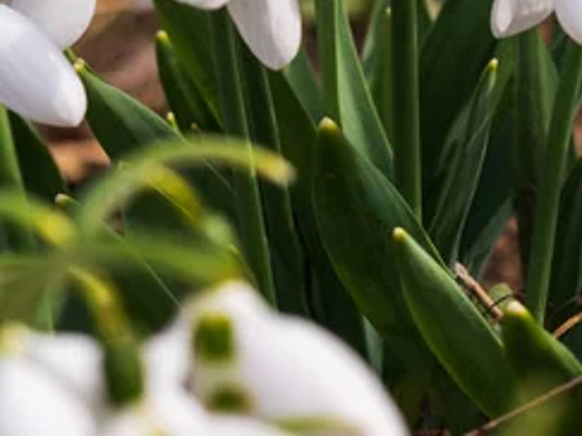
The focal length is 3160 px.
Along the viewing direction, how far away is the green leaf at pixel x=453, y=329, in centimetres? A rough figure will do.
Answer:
Roughly 42 centimetres.
